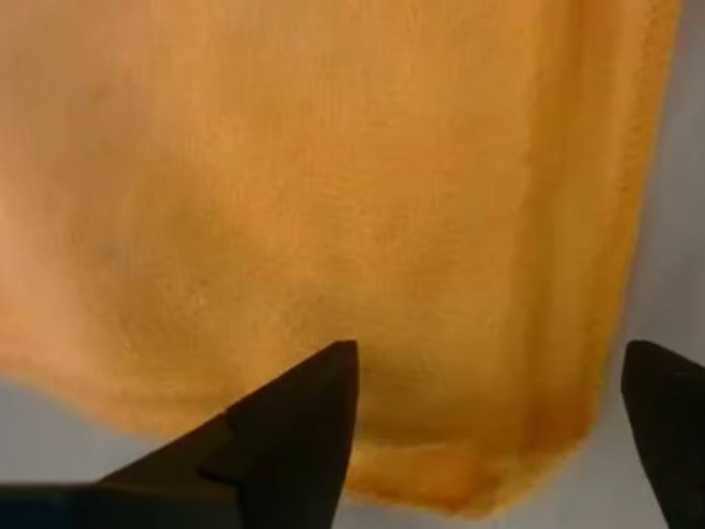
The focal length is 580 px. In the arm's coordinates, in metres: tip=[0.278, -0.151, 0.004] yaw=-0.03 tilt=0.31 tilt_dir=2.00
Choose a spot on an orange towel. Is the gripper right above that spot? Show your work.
Orange towel: pixel (239, 150)
Where the gripper would land: (491, 352)
Gap right in the picture: about -0.054 m
Gap up in the picture: about 0.042 m
Picture right, in the arm's axes = (cos(yaw), sin(yaw)) = (cos(-0.03), sin(-0.03)) = (1.000, -0.030)
Picture up, in the arm's axes = (-sin(yaw), cos(yaw)) = (0.030, 1.000)
Move = gap right * picture right + gap up * picture up = -0.054 * (1.000, -0.030) + 0.042 * (0.030, 1.000) = (-0.053, 0.044) m
New position = tip + move = (0.278, -0.151) + (-0.053, 0.044) = (0.225, -0.107) m
Length of the move = sqrt((-0.053)^2 + 0.044^2) = 0.069 m
Lined up (within 0.02 m)? 0.069 >= 0.02, so no
